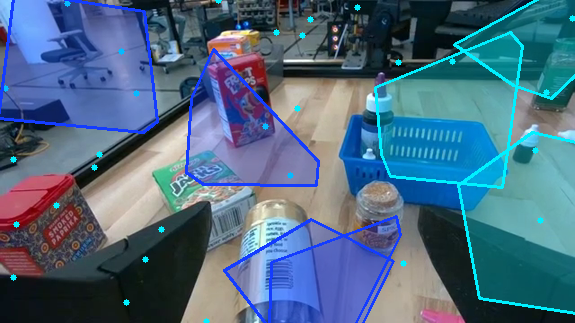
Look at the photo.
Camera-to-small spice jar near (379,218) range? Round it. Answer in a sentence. The range from the camera to the small spice jar near (379,218) is 28 centimetres.
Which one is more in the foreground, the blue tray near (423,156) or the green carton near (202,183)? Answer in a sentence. Of the blue tray near (423,156) and the green carton near (202,183), nearest the camera position is the green carton.
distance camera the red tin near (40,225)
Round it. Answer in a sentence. Looking through the camera, the red tin near (40,225) is about 25 centimetres away.
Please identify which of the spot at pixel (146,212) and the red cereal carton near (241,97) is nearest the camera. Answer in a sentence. In the depth comparison of the spot at pixel (146,212) and the red cereal carton near (241,97), the closer one is the spot at pixel (146,212).
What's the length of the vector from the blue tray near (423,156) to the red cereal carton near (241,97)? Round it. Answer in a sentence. The blue tray near (423,156) and the red cereal carton near (241,97) are 30 centimetres apart.
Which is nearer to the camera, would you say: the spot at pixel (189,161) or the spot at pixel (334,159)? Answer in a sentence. When the spot at pixel (189,161) and the spot at pixel (334,159) are compared by distance to the camera, the closer is the spot at pixel (189,161).
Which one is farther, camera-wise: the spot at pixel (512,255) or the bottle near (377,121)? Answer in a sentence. Measured from the camera, the farther of the spot at pixel (512,255) and the bottle near (377,121) is the bottle near (377,121).
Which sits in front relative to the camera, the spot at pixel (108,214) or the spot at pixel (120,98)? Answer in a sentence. In this photo, of the spot at pixel (108,214) and the spot at pixel (120,98), the one closer to the camera is the spot at pixel (108,214).
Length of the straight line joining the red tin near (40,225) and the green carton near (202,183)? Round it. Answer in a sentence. Measured in 3D, the distance from the red tin near (40,225) to the green carton near (202,183) is 15 centimetres.
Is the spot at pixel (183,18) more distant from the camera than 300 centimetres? yes
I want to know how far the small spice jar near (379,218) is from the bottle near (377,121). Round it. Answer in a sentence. The distance from the small spice jar near (379,218) to the bottle near (377,121) is 15 centimetres.
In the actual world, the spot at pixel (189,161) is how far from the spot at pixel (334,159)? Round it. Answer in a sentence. The vector from the spot at pixel (189,161) to the spot at pixel (334,159) has a length of 22 centimetres.
